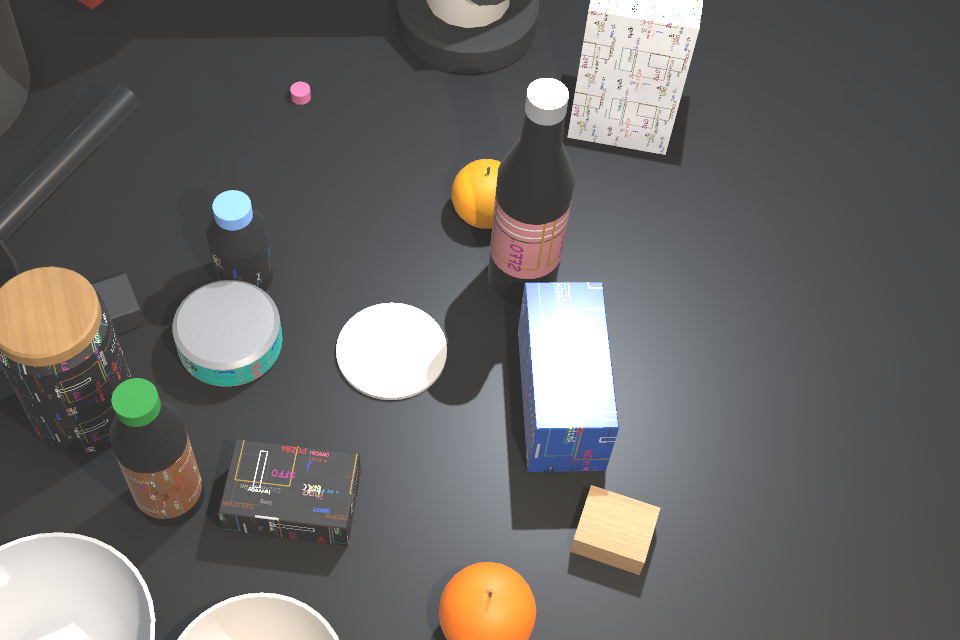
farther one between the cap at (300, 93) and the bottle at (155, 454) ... the cap
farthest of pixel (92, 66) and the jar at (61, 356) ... pixel (92, 66)
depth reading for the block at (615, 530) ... 96 cm
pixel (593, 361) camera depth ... 98 cm
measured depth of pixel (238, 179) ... 115 cm
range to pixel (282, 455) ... 97 cm
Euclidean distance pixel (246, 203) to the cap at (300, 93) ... 21 cm
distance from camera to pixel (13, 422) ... 101 cm
